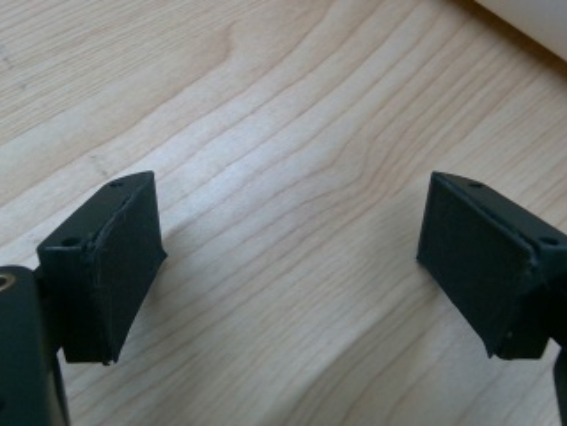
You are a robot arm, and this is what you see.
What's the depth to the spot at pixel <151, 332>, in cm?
9.3 centimetres.
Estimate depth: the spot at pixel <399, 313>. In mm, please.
99 millimetres.
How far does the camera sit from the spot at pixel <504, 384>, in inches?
3.7 inches.
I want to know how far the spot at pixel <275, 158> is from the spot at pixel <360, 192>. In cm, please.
2.7 centimetres.
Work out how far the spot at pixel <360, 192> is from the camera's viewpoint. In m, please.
0.113 metres.
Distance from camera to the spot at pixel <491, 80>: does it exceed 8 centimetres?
Yes.
